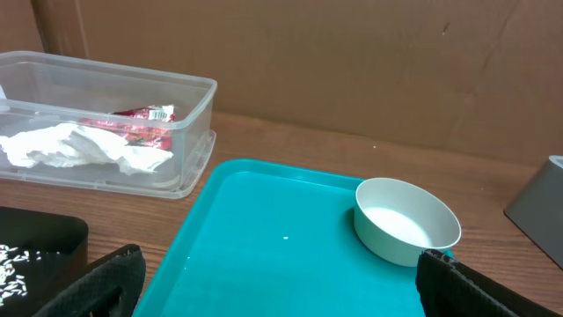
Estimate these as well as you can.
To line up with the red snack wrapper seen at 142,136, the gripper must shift left.
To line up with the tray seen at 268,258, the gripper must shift left.
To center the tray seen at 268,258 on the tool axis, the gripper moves 14 mm left and 152 mm down.
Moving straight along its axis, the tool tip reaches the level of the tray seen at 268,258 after 152 mm.
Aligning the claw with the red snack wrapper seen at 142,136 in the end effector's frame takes 158 mm left and 45 mm down.
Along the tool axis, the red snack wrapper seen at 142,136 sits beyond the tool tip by 227 mm.
